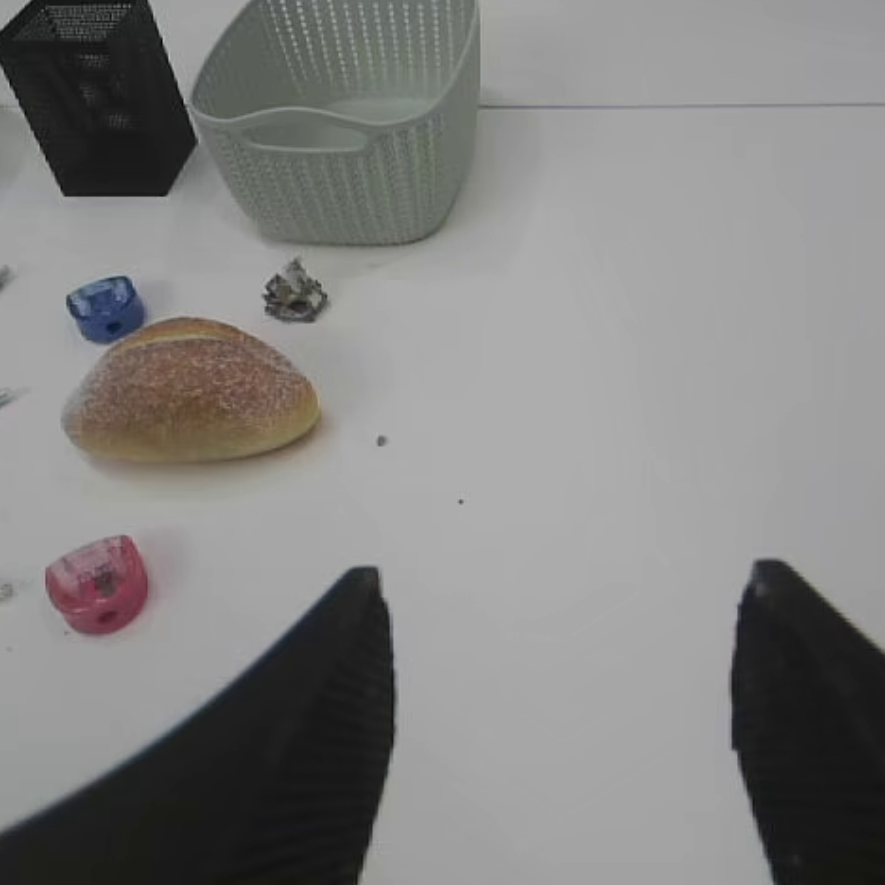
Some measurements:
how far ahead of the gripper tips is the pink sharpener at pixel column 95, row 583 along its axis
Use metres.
The pink sharpener at pixel column 95, row 583 lies ahead of the gripper tips, along the gripper axis, by 0.235 m.
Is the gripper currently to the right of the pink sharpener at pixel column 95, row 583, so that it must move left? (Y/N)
Y
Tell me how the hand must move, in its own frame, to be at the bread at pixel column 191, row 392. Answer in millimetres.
In gripper coordinates, the offset from the fingertips to the bread at pixel column 191, row 392 is 161 mm to the left, 100 mm down and 289 mm forward.
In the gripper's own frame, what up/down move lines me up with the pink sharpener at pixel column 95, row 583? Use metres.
For the arm to point straight at the pink sharpener at pixel column 95, row 583, its up/down shift in the tool frame is 0.164 m down.
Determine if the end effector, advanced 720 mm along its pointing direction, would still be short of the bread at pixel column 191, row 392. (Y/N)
N
